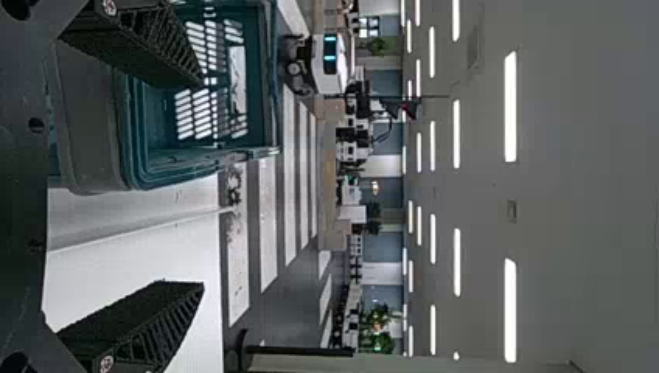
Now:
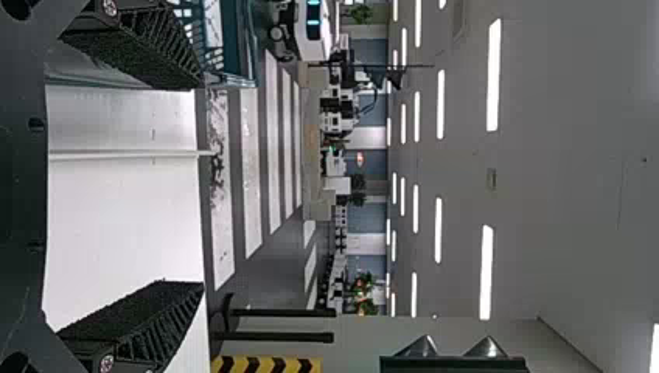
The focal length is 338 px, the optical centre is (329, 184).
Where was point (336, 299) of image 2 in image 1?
[351, 332]
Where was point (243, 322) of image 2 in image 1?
[256, 360]
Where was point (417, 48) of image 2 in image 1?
[431, 79]
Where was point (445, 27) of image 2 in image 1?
[459, 58]
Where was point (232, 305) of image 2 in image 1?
[246, 342]
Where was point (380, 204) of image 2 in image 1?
[395, 232]
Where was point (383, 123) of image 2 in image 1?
[398, 151]
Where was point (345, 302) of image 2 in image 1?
[361, 335]
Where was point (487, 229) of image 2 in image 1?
[509, 263]
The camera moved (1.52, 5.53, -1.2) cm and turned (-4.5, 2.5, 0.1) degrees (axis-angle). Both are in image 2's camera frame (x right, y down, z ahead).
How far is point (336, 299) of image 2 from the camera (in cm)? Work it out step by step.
Match in image 1: (351, 332)
Lens distortion: small
Without the rotation = (351, 332) rotated by (4.5, -2.5, -0.1) degrees = (336, 301)
Parallax in y = 301 − 299 = 2 px, too small to triangulate
Estimated depth ≈ 950.9 cm
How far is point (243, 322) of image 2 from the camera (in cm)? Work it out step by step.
Match in image 1: (256, 360)
Lens distortion: small
Without the rotation = (256, 360) rotated by (4.5, -2.5, -0.1) degrees = (244, 329)
Parallax in y = 329 − 322 = 7 px, too small to triangulate
Estimated depth ≈ 298.1 cm
